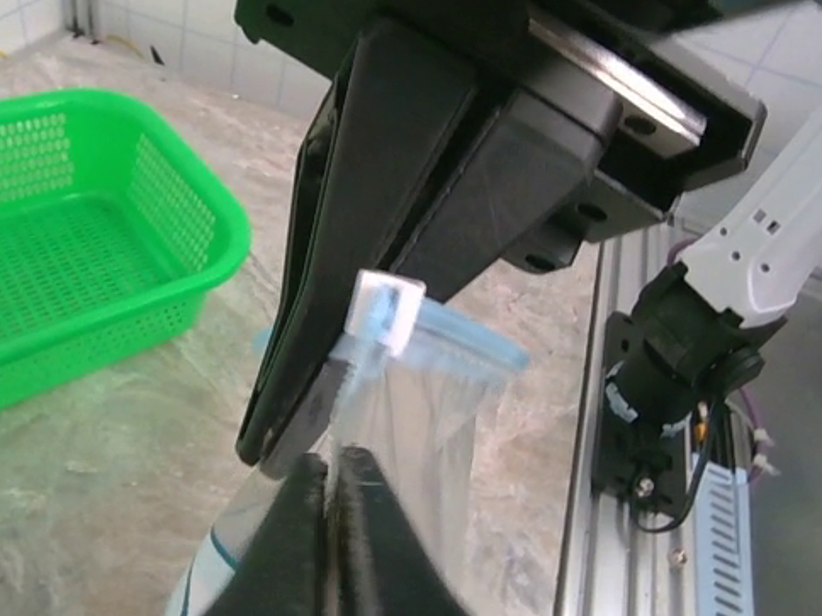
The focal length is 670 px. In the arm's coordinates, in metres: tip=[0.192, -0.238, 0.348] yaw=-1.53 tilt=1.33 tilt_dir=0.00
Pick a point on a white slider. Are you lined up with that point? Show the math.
White slider: pixel (384, 311)
Where the gripper would land, going straight down: (335, 486)
Gap right in the picture ≈ 0.006 m
Gap up in the picture ≈ 0.027 m
Picture right, in the arm's axes = (cos(yaw), sin(yaw)) = (cos(-1.53), sin(-1.53)) = (0.041, -0.999)
Picture up, in the arm's axes = (-sin(yaw), cos(yaw)) = (0.999, 0.041)
Move = gap right * picture right + gap up * picture up = 0.006 * (0.041, -0.999) + 0.027 * (0.999, 0.041) = (0.027, -0.005) m
Target = tip + move = (0.192, -0.238) + (0.027, -0.005) = (0.219, -0.243) m
Distance to move = sqrt(0.027^2 + (-0.005)^2) = 0.027 m
Lined up (within 0.02 m)? 0.027 >= 0.02, so no
